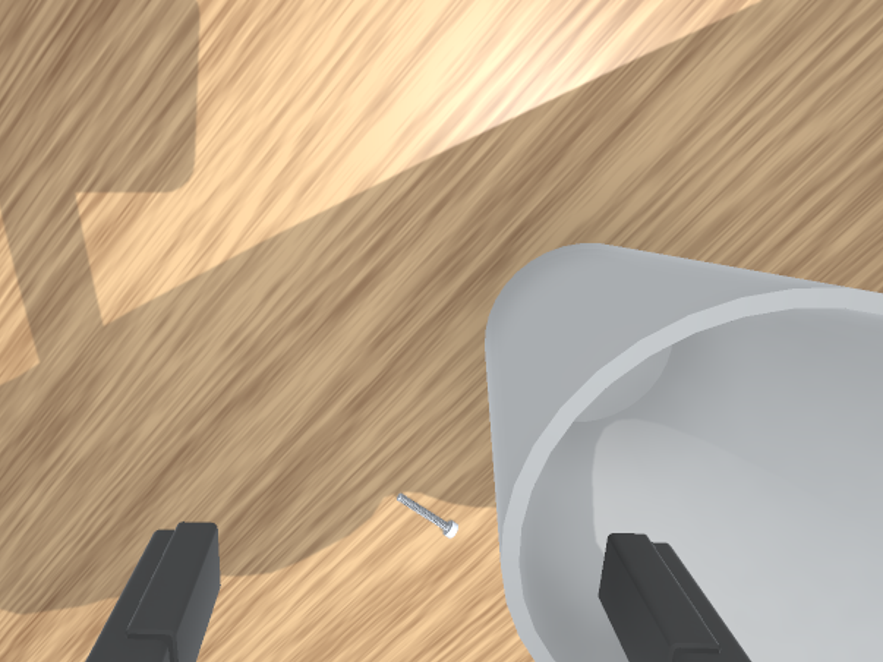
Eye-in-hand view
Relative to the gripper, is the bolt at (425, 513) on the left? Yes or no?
No.

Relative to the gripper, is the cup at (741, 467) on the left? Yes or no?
No.

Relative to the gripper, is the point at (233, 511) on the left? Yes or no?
Yes.

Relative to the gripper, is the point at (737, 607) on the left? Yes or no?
No.

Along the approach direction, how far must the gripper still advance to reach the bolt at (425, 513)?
About 85 mm.

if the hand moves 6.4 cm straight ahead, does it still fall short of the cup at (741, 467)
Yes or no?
No.

